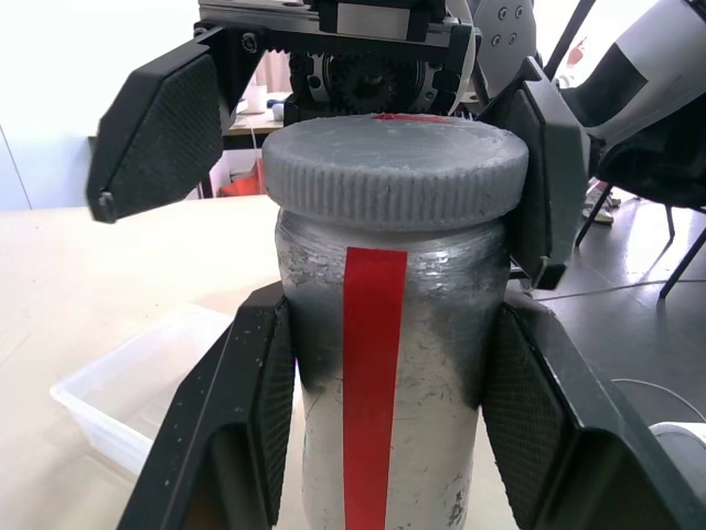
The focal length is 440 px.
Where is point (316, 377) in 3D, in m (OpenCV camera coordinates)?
(-0.007, 0.021, 0.085)

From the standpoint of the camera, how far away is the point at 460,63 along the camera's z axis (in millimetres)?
126

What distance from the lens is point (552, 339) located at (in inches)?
2.78

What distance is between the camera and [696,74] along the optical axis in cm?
25.7

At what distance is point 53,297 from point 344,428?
0.467 m

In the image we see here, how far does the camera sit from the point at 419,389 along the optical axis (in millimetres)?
78

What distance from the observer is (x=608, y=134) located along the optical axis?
281 mm

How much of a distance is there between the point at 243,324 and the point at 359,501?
4.7 centimetres

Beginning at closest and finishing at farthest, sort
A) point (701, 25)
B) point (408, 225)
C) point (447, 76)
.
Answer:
1. point (408, 225)
2. point (447, 76)
3. point (701, 25)

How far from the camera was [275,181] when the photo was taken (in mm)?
72

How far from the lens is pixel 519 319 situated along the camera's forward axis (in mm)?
76

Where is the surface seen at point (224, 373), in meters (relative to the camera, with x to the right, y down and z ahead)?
(-0.019, 0.016, 0.066)

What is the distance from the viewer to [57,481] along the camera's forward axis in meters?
0.246

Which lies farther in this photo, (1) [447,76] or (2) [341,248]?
(1) [447,76]

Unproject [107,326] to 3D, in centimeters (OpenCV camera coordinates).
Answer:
(-21.8, 5.3, 38.9)

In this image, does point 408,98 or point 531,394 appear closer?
point 531,394

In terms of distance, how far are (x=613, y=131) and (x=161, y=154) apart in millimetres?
293

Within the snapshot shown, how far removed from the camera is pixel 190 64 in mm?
90

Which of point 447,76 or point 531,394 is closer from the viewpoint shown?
point 531,394

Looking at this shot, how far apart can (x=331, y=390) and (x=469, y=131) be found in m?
0.056

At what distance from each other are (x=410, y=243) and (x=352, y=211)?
0.010 meters

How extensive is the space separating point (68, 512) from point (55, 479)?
29mm

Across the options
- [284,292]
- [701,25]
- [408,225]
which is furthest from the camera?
[701,25]
